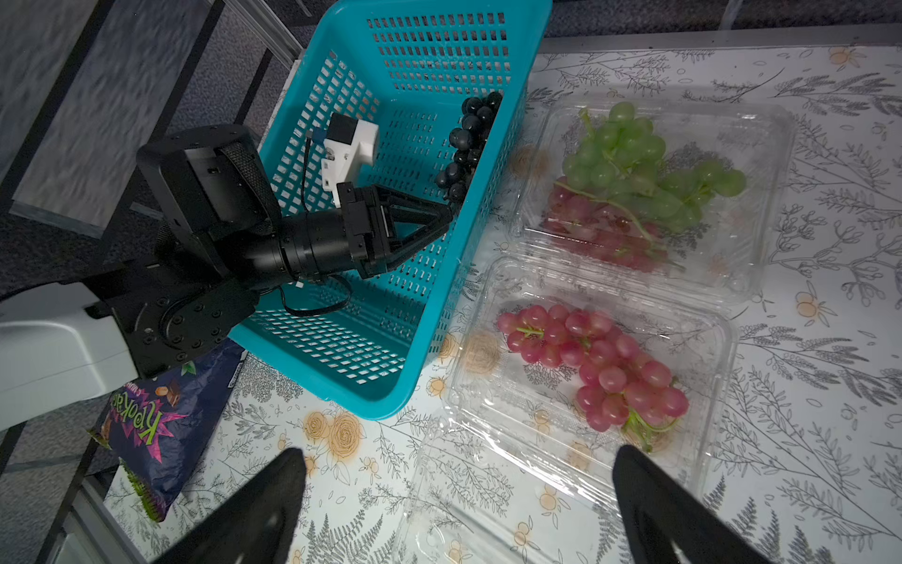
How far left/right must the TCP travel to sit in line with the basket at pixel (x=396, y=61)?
left by 7.5 cm
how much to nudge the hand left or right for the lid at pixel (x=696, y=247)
right by 20.2 cm
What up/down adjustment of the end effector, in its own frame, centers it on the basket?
up by 14.2 cm
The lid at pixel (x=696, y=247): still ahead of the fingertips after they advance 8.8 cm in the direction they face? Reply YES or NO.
YES
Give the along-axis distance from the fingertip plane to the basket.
about 39.2 cm
